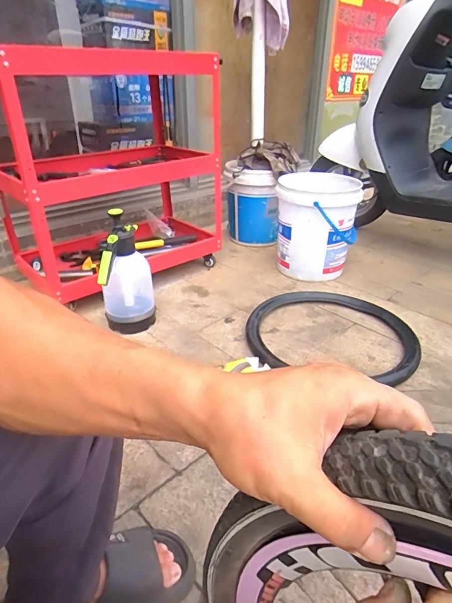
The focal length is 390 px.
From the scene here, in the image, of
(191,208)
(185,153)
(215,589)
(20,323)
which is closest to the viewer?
(20,323)

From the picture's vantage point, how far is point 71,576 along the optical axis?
46.9 cm

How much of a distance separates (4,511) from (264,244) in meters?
1.39

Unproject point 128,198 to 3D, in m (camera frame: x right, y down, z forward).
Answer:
(-0.391, -0.413, 1.591)

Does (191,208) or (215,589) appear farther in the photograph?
(191,208)

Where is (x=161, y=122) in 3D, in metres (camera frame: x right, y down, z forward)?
(-0.234, -0.649, 1.429)

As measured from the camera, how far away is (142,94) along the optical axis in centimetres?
145.1

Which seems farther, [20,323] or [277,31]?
[277,31]

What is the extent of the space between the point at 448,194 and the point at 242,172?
29.81 inches

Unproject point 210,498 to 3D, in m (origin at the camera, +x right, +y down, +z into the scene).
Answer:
(-0.028, 0.346, 0.693)

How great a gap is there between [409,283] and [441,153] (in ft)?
3.38

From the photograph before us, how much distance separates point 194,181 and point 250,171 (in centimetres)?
34.9

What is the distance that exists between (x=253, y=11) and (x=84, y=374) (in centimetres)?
143.6

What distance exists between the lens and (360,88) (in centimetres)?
241.1

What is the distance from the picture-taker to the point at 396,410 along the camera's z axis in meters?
0.19

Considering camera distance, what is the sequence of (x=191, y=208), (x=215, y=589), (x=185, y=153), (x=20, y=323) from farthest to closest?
(x=191, y=208)
(x=185, y=153)
(x=215, y=589)
(x=20, y=323)

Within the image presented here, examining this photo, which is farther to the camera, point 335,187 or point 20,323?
point 335,187

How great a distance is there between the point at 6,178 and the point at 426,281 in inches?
54.24

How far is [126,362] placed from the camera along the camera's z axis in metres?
0.23

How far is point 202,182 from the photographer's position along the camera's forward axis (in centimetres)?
175.5

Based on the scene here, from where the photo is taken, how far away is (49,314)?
0.865 feet

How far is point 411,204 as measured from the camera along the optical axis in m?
1.48

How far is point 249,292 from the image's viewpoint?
1366 mm
